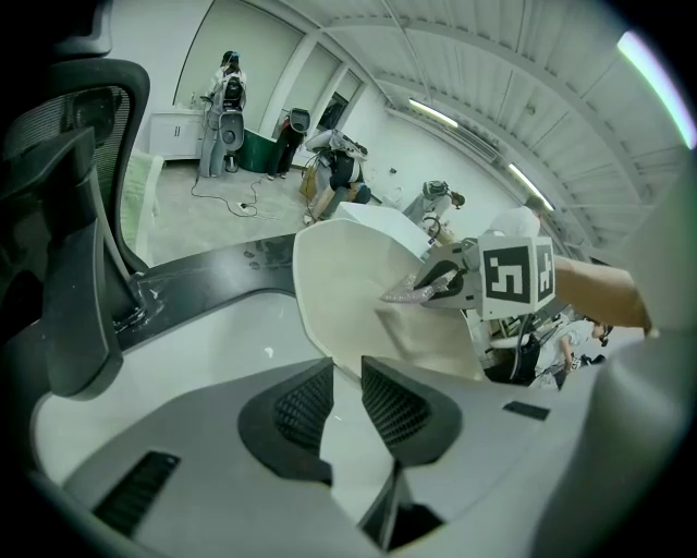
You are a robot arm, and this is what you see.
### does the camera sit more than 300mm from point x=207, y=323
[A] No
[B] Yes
[A]

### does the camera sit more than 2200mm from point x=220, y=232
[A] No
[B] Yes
[A]

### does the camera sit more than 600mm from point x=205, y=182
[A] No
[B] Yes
[B]

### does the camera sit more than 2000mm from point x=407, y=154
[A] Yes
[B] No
[A]

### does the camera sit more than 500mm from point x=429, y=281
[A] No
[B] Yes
[A]

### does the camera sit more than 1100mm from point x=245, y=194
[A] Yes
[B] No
[A]

